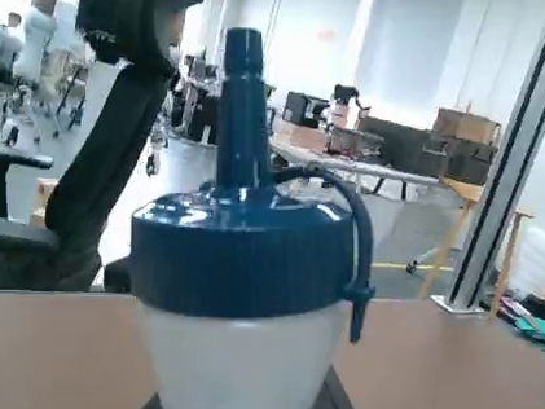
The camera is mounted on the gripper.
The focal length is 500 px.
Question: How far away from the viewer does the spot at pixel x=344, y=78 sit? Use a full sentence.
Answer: Looking through the camera, the spot at pixel x=344, y=78 is about 5562 mm away.

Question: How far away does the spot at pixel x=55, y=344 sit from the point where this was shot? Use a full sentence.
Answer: Along the camera's viewing axis, the spot at pixel x=55, y=344 is 409 mm out.

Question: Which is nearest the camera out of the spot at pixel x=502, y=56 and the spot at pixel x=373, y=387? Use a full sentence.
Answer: Between the spot at pixel x=502, y=56 and the spot at pixel x=373, y=387, the one closer to the camera is the spot at pixel x=373, y=387.

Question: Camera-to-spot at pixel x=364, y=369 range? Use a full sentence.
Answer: Along the camera's viewing axis, the spot at pixel x=364, y=369 is 491 mm out.

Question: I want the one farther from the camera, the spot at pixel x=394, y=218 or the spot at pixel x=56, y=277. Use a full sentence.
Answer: Between the spot at pixel x=394, y=218 and the spot at pixel x=56, y=277, the greater distance from the camera belongs to the spot at pixel x=394, y=218.

